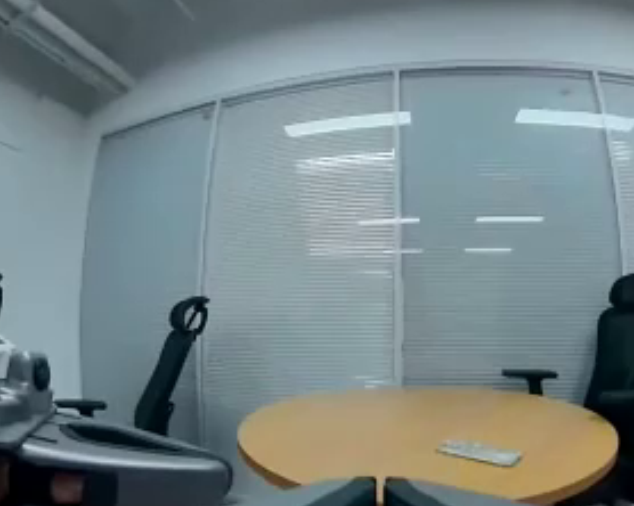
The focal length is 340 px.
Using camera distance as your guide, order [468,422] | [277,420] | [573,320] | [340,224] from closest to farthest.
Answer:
1. [468,422]
2. [277,420]
3. [573,320]
4. [340,224]

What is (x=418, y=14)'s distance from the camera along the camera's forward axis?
186.5 centimetres

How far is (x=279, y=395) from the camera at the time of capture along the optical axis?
1.65 m

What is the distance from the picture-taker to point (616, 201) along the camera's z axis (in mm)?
1277

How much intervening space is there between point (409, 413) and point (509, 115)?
154.0cm

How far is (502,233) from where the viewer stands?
144.4 cm

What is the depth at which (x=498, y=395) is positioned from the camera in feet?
3.47

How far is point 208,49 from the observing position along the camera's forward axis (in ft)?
7.71

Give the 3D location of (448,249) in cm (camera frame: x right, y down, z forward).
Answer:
(60.3, -2.7, 151.6)

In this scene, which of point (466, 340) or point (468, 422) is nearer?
point (468, 422)

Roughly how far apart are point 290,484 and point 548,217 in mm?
1545

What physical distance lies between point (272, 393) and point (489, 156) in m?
1.61

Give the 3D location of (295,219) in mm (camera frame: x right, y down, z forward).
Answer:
(-114, -172, 1818)

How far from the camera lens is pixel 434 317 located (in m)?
1.47

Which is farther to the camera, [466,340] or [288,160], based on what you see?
[288,160]

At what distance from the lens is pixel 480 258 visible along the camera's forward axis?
1456 mm

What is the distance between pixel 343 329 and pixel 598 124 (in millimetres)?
1695

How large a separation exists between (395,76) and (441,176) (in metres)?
0.66

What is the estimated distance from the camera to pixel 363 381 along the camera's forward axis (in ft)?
4.98

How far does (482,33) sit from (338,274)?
1615 mm

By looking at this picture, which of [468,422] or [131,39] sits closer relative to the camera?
[468,422]

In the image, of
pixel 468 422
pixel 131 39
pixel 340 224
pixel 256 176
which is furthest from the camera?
pixel 131 39

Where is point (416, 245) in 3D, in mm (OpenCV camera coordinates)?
(462, -45, 1573)
